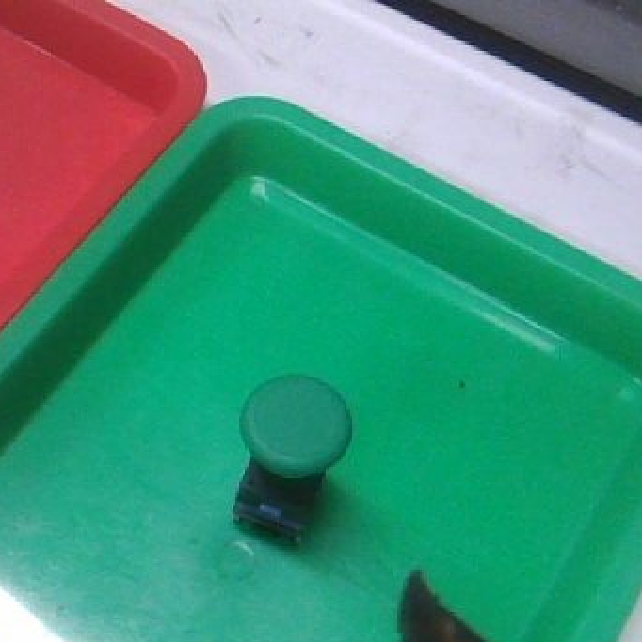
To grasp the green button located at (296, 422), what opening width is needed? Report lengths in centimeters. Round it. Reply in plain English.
For the green button located at (296, 422), the width is 4 cm.
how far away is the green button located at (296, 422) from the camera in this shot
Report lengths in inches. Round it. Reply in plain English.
The green button located at (296, 422) is at a depth of 12 in.
